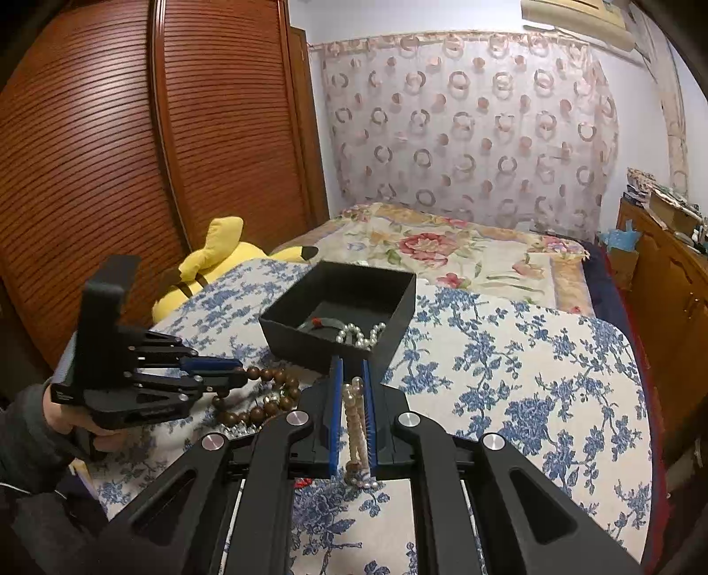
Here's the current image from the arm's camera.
How far is the white cloth located at (509, 354) from where the picture was taken? It may not be in the frame, in which case answer 'null'.
Answer: Estimated at 0.254 meters.
How much greater is the camera distance to the point at (345, 175) than to the point at (146, 306)?
Answer: Depth difference is 1.456 meters.
Farther one, the yellow plush toy or the point at (163, 413)? It may not be in the frame, in which case answer 'null'.
Answer: The yellow plush toy, it's more distant.
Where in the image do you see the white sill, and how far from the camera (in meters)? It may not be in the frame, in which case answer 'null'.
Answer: null
